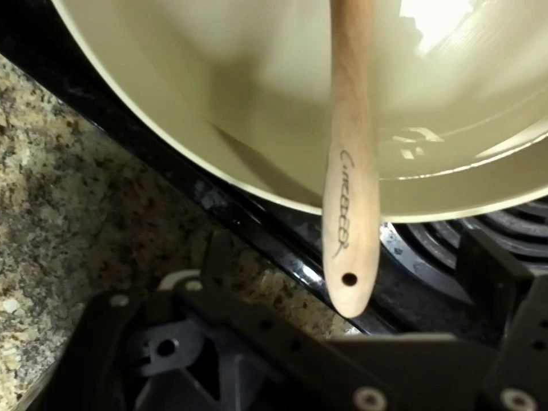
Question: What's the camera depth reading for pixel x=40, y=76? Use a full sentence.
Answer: Pixel x=40, y=76 is at a depth of 0.227 metres.

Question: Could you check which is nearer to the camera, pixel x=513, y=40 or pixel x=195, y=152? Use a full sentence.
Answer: Comparing pixel x=513, y=40 with pixel x=195, y=152, the nearer to the camera is pixel x=195, y=152.

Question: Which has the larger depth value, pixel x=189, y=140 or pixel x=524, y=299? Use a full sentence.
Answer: When pixel x=189, y=140 and pixel x=524, y=299 are compared by camera distance, the farther is pixel x=189, y=140.

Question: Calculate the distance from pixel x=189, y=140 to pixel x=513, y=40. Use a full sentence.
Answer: Measured in 3D, the distance from pixel x=189, y=140 to pixel x=513, y=40 is 0.162 metres.

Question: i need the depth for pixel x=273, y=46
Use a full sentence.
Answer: The camera sees pixel x=273, y=46 at a depth of 0.203 metres.

